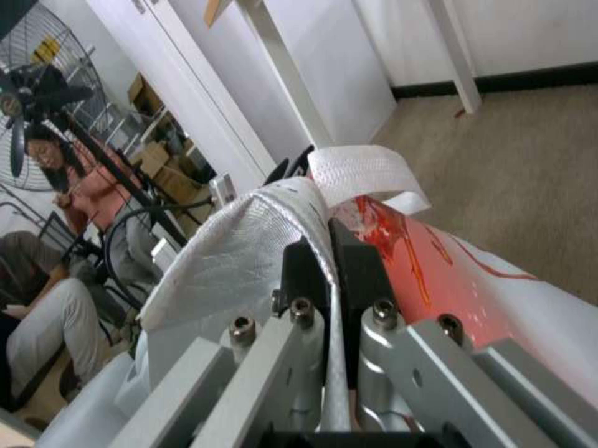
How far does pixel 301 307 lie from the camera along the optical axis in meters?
0.09

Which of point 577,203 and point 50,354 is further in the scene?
point 50,354

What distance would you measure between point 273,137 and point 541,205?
92.2cm

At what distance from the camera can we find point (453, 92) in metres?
1.19

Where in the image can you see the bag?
(448,274)

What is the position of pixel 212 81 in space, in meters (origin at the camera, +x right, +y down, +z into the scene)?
(-0.299, -0.369, 1.024)

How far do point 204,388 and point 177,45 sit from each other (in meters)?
1.07

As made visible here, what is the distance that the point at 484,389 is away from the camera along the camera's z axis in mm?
64

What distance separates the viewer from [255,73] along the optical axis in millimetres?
1197

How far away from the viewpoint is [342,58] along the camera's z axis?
4.345ft

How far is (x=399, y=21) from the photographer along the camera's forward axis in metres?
1.19

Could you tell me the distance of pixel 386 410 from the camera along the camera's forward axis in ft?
0.30

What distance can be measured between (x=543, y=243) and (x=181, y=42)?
108.1cm

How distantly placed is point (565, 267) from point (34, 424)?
1864mm

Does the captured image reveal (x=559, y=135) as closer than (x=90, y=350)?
Yes

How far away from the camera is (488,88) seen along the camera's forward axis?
41.15 inches

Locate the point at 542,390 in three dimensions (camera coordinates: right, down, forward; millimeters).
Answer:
(53, 27, 66)

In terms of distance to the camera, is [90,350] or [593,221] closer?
[593,221]
